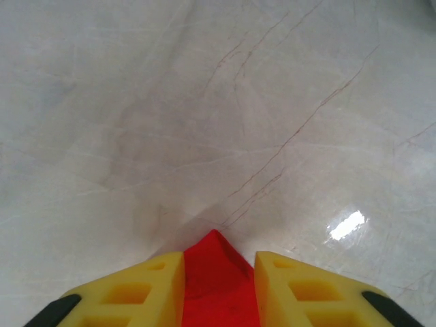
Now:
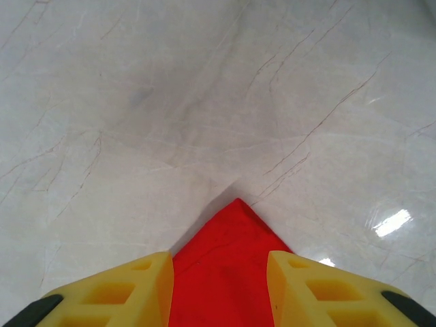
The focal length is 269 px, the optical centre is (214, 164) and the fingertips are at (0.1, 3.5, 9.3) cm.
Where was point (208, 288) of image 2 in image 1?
out of view
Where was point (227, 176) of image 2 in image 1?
[181, 199]
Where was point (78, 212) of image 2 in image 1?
out of view
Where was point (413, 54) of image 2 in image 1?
[403, 48]
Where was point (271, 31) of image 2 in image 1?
[235, 12]
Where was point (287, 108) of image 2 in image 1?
[257, 112]
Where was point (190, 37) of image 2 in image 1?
[127, 13]
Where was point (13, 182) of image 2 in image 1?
out of view
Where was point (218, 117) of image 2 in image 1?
[167, 123]
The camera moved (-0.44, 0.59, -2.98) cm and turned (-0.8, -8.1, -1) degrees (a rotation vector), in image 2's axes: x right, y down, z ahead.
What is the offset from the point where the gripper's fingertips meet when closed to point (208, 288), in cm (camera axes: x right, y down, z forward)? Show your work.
In image 1: out of view, so can't triangulate
Depth by eye ≈ 14.1 cm
Right of the camera = (x − centre x) × depth ÷ focal length = (208 − 214) × 14.1 ÷ 269 = -0.3 cm
Down from the camera = (y − centre y) × depth ÷ focal length = (288 − 164) × 14.1 ÷ 269 = 6.5 cm
From the fingertips = (right, down, depth) − fingertips = (-0.3, 6.5, 14.1) − (0.1, 3.5, 9.3) = (-0.4, 3.0, 4.8) cm
If I closed now, would that point be between the fingertips? no
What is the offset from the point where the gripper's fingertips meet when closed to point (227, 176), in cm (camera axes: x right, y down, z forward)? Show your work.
In image 1: (181, 199)
Lens distortion: small
With the camera's turn undone = (181, 199) rotated by (0.8, 8.1, 1) degrees = (219, 195)
Parallax in y = 195 − 176 = 19 px
Pixels from centre = 195 − 164 = 31 px
Depth = (focal length × move down − pixels from centre × move ahead) ÷ parallax = (269 × 0.59 − 31 × (-2.98)) ÷ 19 = (158.71 − (-92.38)) ÷ 19 = 251.09 ÷ 19 = 13.2 cm
Right of the camera = (x − centre x) × depth ÷ focal length = (227 − 214) × 13.2 ÷ 269 = 0.6 cm
Down from the camera = (y − centre y) × depth ÷ focal length = (176 − 164) × 13.2 ÷ 269 = 0.6 cm
From the fingertips = (right, down, depth) − fingertips = (0.6, 0.6, 13.2) − (0.1, 3.5, 9.3) = (0.5, -2.9, 3.9) cm
If I closed now, would that point be between the fingertips? no
